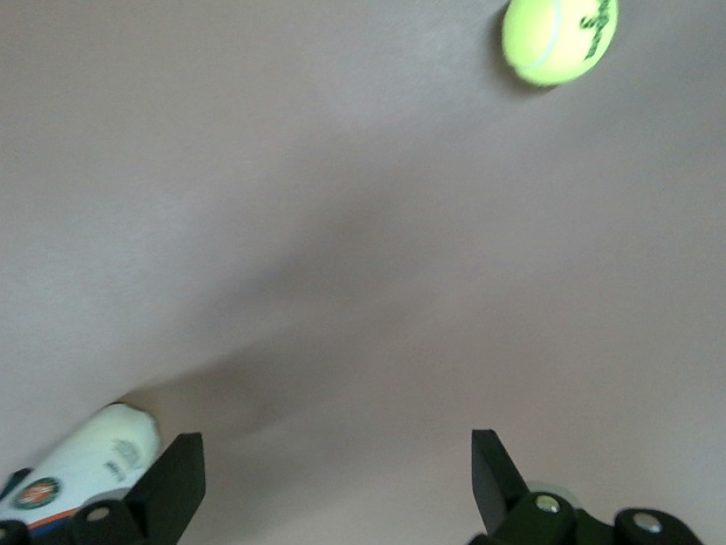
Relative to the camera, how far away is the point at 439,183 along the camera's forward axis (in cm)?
35.9

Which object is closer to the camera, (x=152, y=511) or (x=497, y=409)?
(x=152, y=511)

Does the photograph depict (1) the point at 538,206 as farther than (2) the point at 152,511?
Yes

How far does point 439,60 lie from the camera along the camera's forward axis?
0.330m

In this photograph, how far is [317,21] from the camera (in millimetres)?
326

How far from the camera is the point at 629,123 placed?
0.335 m

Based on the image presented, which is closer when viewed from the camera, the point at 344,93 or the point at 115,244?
the point at 344,93

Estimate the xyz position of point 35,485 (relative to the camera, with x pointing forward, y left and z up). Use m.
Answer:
(0.354, 0.256, -0.167)

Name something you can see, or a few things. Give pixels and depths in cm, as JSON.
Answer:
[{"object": "ball", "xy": [561, 34], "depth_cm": 26.9}]

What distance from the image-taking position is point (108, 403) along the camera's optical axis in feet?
1.482

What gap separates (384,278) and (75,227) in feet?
0.885

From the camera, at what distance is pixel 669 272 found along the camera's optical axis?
1.216 feet

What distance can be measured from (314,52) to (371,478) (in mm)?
397

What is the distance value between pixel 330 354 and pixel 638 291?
272mm

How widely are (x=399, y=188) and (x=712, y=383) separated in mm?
335

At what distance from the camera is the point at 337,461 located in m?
0.457

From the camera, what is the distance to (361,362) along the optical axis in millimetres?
417

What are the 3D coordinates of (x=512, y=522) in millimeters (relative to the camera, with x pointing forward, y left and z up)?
(99, -33, -55)
